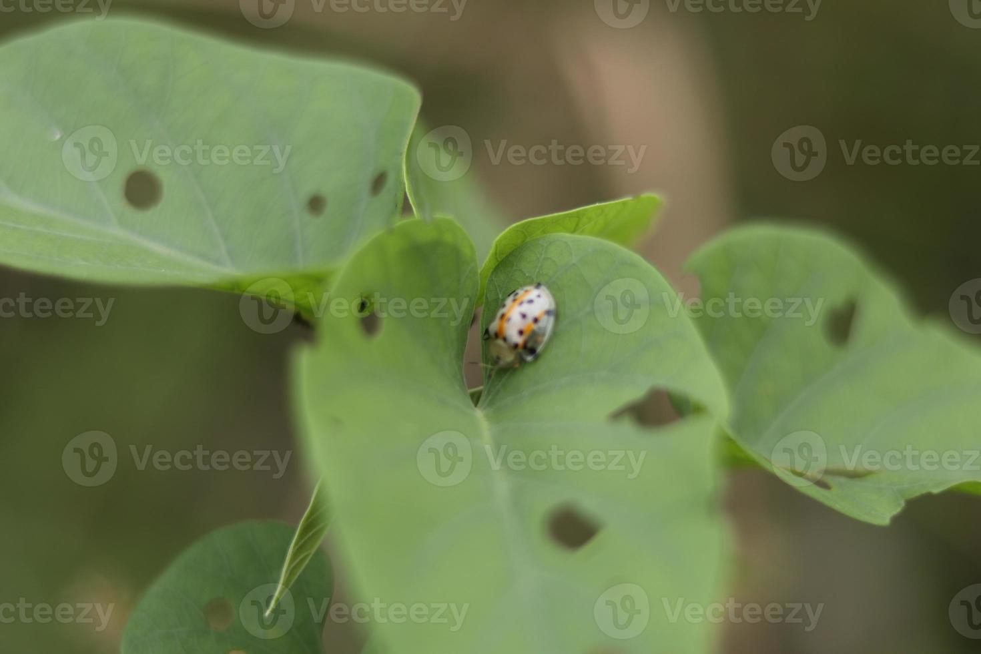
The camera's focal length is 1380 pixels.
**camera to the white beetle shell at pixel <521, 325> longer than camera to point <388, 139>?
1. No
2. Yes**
1.

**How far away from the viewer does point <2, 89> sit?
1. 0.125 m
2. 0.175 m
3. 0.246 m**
2.

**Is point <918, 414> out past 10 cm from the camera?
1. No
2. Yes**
2.

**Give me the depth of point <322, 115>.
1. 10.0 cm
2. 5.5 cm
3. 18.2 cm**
3.

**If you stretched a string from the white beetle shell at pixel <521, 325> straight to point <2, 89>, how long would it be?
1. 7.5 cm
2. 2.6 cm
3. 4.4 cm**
1.

